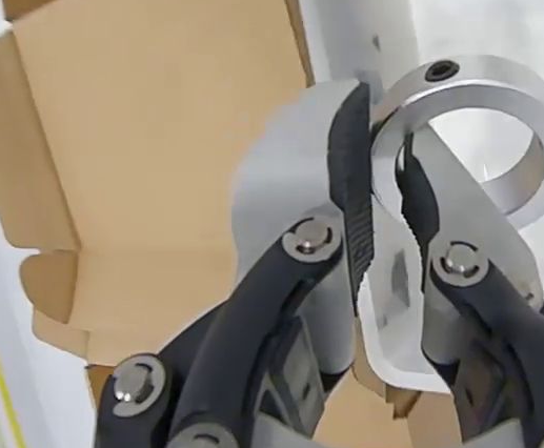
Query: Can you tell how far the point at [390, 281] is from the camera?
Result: Approximately 9.6 in
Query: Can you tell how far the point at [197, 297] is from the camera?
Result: Approximately 15.3 in
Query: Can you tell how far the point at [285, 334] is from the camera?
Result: Approximately 3.3 in
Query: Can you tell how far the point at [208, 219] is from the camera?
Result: Approximately 14.6 in
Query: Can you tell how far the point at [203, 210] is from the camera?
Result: Approximately 14.6 in
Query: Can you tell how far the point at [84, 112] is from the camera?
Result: Approximately 16.7 in
